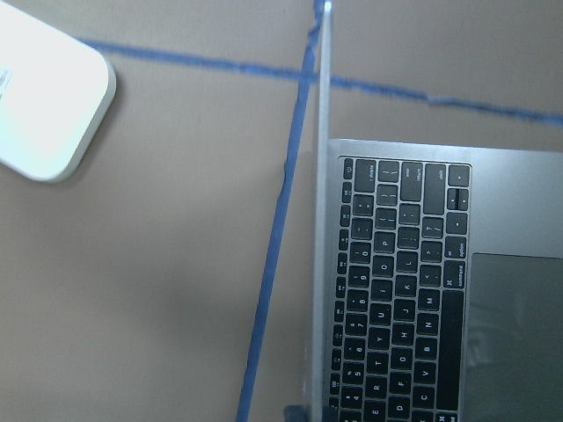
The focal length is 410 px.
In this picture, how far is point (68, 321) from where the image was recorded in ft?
1.171

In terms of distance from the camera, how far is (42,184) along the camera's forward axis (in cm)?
36.1

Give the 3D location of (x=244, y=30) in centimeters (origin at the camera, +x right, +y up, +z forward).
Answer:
(-3.3, 16.3, 36.4)

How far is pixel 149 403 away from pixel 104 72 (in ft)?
0.951

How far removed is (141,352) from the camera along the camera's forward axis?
0.351 m

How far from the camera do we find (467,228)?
29.6cm

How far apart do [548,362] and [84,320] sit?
14.61 inches

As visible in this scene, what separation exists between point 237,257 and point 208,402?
123 millimetres

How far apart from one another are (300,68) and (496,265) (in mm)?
225

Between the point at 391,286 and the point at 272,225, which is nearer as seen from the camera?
the point at 391,286

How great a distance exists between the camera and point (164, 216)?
1.171ft

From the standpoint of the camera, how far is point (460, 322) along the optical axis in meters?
0.293

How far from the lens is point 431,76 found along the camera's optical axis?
0.349 meters

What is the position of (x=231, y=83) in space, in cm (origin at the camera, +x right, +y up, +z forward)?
(-4.4, 11.4, 36.1)

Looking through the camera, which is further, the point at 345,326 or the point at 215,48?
the point at 215,48

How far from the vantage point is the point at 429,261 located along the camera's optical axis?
0.294m

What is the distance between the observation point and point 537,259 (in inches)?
11.76

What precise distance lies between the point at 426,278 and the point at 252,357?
0.155 meters

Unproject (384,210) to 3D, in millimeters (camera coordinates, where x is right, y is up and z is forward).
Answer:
(74, 2, 293)

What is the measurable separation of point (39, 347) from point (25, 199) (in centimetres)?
13.1
